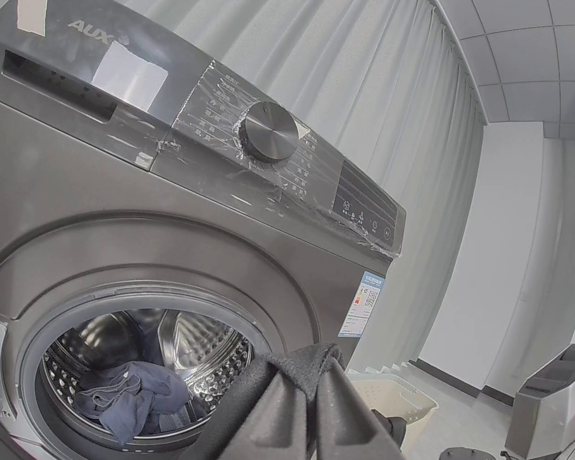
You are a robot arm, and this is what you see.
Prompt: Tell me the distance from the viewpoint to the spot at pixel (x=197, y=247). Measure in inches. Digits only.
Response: 8.6

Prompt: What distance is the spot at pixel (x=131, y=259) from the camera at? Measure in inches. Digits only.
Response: 7.5

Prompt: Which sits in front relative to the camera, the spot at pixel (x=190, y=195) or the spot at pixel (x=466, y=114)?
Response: spot at pixel (x=190, y=195)

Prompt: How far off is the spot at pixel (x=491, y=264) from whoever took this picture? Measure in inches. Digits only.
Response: 71.8

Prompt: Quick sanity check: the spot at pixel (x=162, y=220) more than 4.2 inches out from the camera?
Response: Yep.

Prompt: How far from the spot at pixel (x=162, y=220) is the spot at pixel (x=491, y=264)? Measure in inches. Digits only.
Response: 104.5

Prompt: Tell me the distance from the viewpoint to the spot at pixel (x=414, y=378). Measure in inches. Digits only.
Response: 69.5

